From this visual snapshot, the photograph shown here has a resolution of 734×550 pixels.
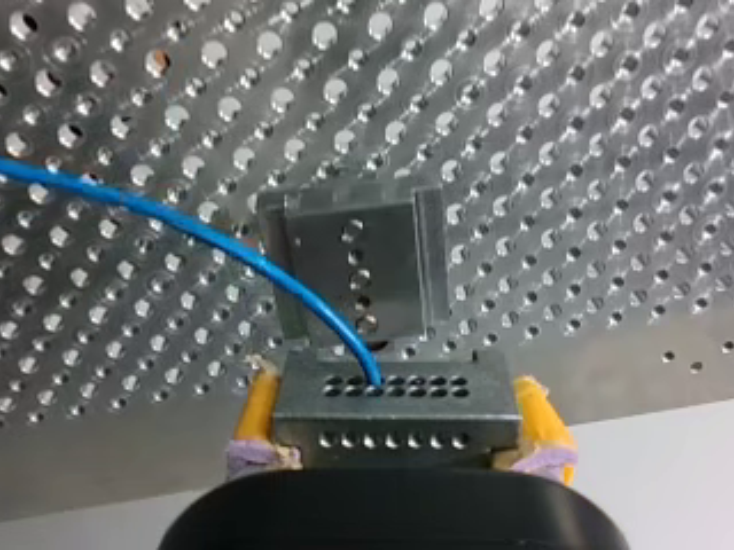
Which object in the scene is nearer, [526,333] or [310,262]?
[310,262]

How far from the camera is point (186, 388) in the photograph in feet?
1.088

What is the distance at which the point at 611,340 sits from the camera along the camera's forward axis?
0.332 m

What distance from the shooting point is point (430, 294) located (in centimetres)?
17.7

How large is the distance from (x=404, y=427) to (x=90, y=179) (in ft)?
0.649

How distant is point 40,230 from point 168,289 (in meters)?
0.055

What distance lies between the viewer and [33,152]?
0.266 meters

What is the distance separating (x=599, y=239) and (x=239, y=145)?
0.158 m

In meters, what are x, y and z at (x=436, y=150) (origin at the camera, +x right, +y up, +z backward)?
(0.028, 0.050, -0.275)

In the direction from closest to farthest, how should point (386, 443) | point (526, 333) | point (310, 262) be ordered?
point (386, 443) < point (310, 262) < point (526, 333)

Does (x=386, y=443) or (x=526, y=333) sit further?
(x=526, y=333)

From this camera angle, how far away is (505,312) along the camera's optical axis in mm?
319

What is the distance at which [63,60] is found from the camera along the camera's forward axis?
250 millimetres

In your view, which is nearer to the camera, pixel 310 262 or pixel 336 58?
pixel 310 262

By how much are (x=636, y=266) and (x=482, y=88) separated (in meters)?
0.114

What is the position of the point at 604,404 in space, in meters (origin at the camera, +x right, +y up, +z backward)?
(0.123, -0.067, -0.354)

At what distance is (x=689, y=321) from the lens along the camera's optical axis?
32.9 centimetres

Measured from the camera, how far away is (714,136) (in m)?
0.279

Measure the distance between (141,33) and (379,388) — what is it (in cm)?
17.6

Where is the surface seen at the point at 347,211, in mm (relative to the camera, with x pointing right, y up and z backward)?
(-5, 15, -162)

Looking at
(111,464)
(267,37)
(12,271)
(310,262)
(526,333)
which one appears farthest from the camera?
(111,464)

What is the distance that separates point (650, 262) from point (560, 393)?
82 millimetres

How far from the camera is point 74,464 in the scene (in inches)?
13.89
